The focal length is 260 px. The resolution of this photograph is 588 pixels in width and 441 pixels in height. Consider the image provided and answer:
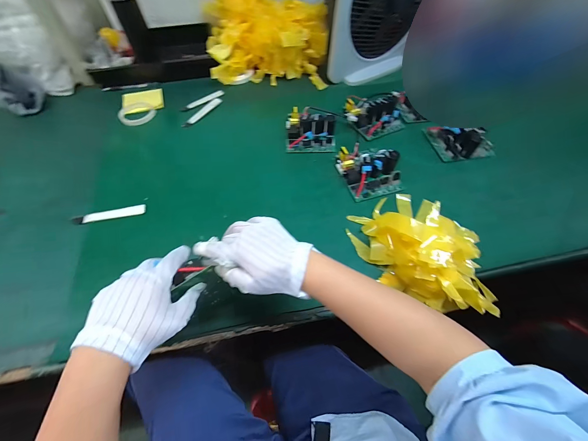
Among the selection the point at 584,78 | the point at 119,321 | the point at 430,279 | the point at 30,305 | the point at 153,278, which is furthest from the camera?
the point at 584,78

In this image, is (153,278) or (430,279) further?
(430,279)

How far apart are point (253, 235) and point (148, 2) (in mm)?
1029

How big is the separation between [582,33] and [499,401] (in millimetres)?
1156

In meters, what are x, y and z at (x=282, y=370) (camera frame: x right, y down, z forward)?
(-0.023, 0.315, 0.540)

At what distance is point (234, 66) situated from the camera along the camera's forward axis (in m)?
0.781

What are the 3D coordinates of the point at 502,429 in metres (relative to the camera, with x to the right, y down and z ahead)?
(0.173, 0.173, 0.212)

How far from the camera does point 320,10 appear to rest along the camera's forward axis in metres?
0.715

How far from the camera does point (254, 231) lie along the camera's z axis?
33.0cm

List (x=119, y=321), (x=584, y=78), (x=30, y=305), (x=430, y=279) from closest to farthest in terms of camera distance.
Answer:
(x=119, y=321) < (x=430, y=279) < (x=30, y=305) < (x=584, y=78)

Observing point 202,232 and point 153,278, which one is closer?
point 153,278

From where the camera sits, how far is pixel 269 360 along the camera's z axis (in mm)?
582

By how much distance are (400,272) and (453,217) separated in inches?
18.05

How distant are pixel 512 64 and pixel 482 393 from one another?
136.3 centimetres

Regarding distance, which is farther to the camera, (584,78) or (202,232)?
(584,78)

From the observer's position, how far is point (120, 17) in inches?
27.51

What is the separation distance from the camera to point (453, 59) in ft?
4.376

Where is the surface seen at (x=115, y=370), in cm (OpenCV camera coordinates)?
(-16.8, 14.2, 24.2)

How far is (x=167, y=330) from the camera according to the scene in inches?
11.11

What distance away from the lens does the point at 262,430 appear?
465 millimetres

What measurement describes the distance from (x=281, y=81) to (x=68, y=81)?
2.083 ft

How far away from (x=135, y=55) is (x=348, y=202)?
78.4cm

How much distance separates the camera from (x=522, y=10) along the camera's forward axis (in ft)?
3.225
